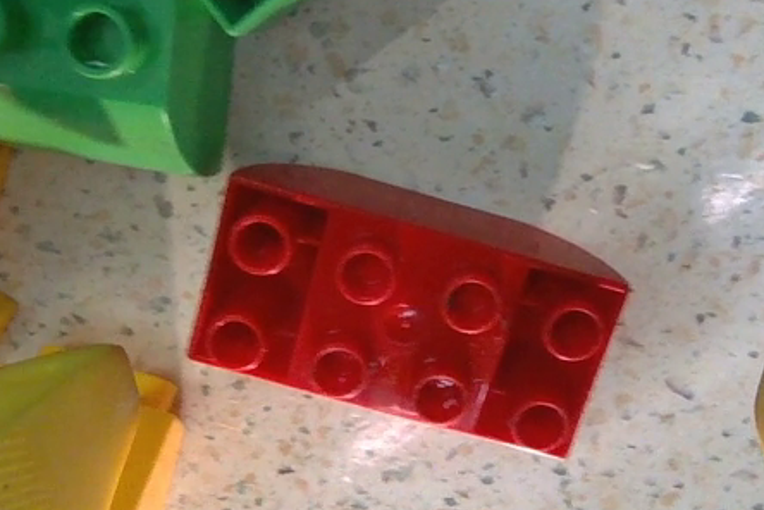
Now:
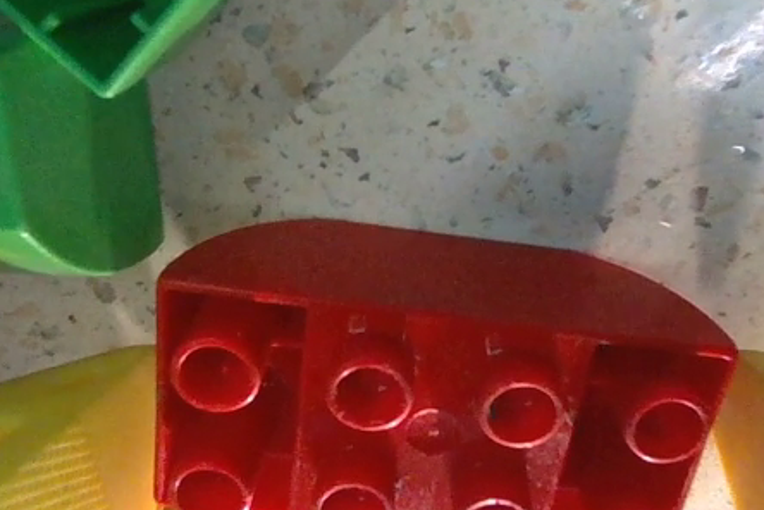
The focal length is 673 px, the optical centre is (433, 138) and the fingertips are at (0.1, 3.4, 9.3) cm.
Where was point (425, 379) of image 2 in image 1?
[404, 278]
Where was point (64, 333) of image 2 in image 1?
[126, 238]
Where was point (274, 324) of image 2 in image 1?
[303, 226]
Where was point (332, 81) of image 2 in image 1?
[366, 69]
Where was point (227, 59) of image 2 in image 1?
[295, 43]
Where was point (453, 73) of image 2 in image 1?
[452, 75]
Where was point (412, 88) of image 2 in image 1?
[421, 82]
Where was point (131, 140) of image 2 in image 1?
[220, 85]
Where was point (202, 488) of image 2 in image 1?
[230, 341]
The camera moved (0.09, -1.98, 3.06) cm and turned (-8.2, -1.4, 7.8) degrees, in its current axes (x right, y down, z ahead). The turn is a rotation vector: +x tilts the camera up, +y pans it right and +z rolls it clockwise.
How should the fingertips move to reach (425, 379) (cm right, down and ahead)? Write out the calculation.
Same point in image 1: (404, 278)
Lens distortion: small
Corrected for the turn = (404, 278) rotated by (8.2, 1.4, -7.8) degrees = (433, 181)
Shift in y = 181 - 379 = -198 px
Pixels from centre = 181 - 138 = 43 px
Depth = (focal length · move down - pixels from centre · move ahead) / shift = (673 · (-1.98) - 43 · 3.06) / (-198) = (-1332.54 - 131.58) / (-198) = -1464.12 / (-198) = 7.4 cm
Right of the camera = (x - centre x) · depth / focal length = (425 - 433) · 7.4 / 673 = -0.1 cm
Down from the camera = (y - centre y) · depth / focal length = (379 - 138) · 7.4 / 673 = 2.6 cm
From the fingertips = (right, down, depth) - fingertips = (-0.1, 2.6, 7.4) - (0.1, 3.4, 9.3) = (-0.2, -0.8, -1.9) cm
Would closing now pinch that exact spot? maybe
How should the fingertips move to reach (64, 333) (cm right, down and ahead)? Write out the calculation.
Same point in image 1: (126, 238)
Lens distortion: small
Corrected for the turn = (126, 238) rotated by (8.2, 1.4, -7.8) degrees = (160, 179)
Shift in y = 179 - 333 = -154 px
Pixels from centre = 179 - 138 = 41 px
Depth = (focal length · move down - pixels from centre · move ahead) / shift = (673 · (-1.98) - 41 · 3.06) / (-154) = (-1332.54 - 125.46) / (-154) = -1458 / (-154) = 9.5 cm
Right of the camera = (x - centre x) · depth / focal length = (64 - 433) · 9.5 / 673 = -5.2 cm
Down from the camera = (y - centre y) · depth / focal length = (333 - 138) · 9.5 / 673 = 2.8 cm
From the fingertips = (right, down, depth) - fingertips = (-5.2, 2.8, 9.5) - (0.1, 3.4, 9.3) = (-5.3, -0.6, 0.2) cm
Would closing now pinch that exact spot? no
